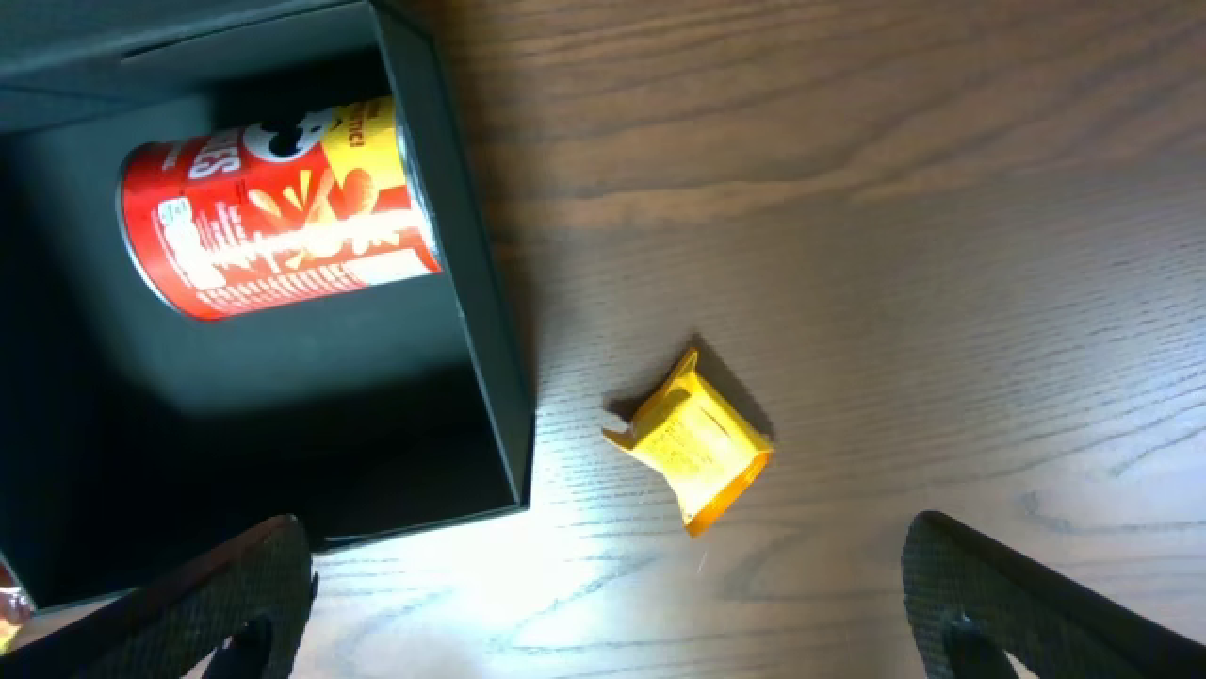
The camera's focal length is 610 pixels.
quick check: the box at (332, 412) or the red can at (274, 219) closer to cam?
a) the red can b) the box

a) the red can

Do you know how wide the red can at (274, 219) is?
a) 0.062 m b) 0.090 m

a) 0.062 m

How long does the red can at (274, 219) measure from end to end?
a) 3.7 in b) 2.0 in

a) 3.7 in

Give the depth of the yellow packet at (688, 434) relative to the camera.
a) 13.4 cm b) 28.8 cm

b) 28.8 cm

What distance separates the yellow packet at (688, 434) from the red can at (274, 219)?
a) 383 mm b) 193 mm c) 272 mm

b) 193 mm

